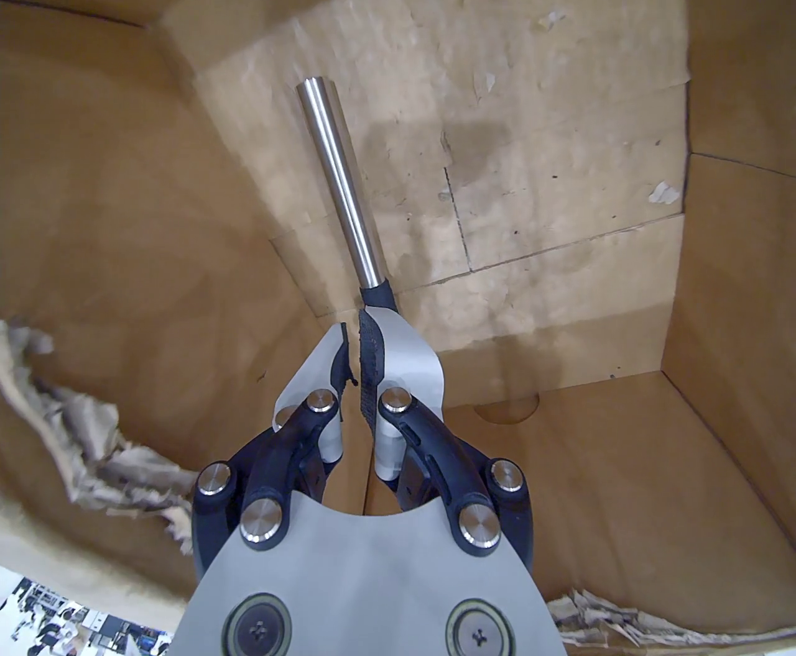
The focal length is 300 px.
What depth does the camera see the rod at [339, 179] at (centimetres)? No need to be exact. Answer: 15 centimetres.
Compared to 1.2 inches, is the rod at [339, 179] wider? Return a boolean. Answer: False
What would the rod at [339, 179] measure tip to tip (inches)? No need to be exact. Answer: 4 inches.
